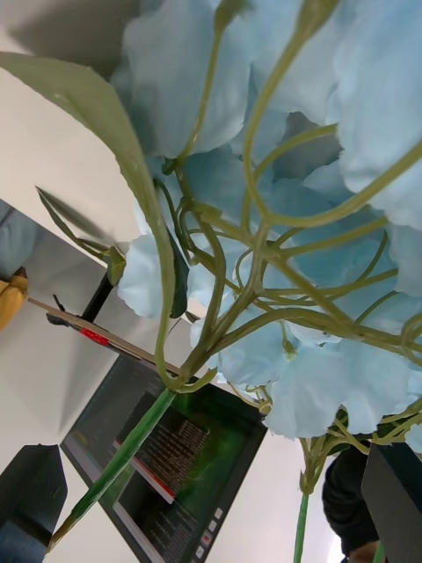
Prompt: Given 6 ft, is pixel (x=179, y=509) nearer the camera than that? (Y/N)
Response: Y.

Prompt: Given pixel (x=183, y=399) and pixel (x=178, y=498), return the one farther from the camera. Reply in plain English.
Response: Comparing how far pixel (x=183, y=399) and pixel (x=178, y=498) are from the camera, the farther is pixel (x=183, y=399).

Prompt: depth check: pixel (x=245, y=414) beyond pixel (x=17, y=414)? (Y/N)
Response: N.

